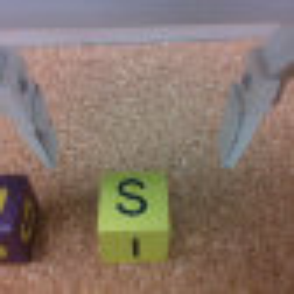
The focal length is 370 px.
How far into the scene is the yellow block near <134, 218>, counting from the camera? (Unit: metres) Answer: approx. 0.173 metres
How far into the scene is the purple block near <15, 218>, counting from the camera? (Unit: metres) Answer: approx. 0.172 metres
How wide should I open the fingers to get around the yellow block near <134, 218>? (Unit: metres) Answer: approx. 0.031 metres
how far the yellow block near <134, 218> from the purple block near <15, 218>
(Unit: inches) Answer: approx. 2.2 inches
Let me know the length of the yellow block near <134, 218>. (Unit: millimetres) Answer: approx. 44 millimetres
